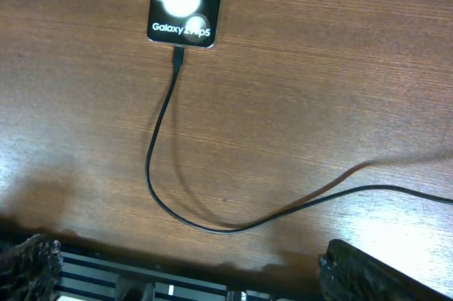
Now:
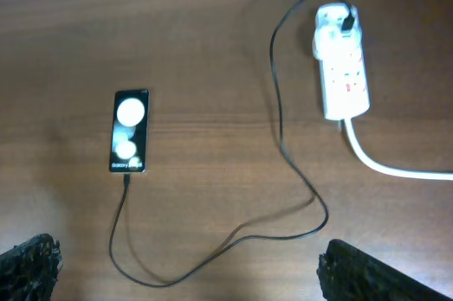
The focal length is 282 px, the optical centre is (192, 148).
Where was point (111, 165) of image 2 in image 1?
[151, 26]
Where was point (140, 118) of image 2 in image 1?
out of view
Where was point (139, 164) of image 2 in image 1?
[205, 32]
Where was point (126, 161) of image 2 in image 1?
[181, 22]
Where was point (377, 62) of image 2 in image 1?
out of view
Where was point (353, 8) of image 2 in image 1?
out of view
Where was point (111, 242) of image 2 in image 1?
[145, 157]
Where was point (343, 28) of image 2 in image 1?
out of view
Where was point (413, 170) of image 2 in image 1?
out of view
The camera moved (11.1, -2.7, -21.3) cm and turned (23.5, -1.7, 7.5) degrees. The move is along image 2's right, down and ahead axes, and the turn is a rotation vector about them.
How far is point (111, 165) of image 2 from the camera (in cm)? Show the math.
Match in image 1: (151, 26)
Lens distortion: small
Corrected for the turn = (151, 26) rotated by (-23.5, 1.7, -7.5) degrees = (155, 154)
Disparity in x = 155 - 111 = 44 px
Pixels from centre = 155 - 192 = -37 px
Depth = (focal length * move right - pixels from centre * move ahead) / disparity = (282 * 11.1 - (-37) * (-21.3)) / 44 = (3130.2 - 788.1) / 44 = 2342.1 / 44 = 53.2 cm
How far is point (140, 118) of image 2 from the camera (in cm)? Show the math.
Match in image 1: out of view, so can't triangulate
Depth: about 53.7 cm
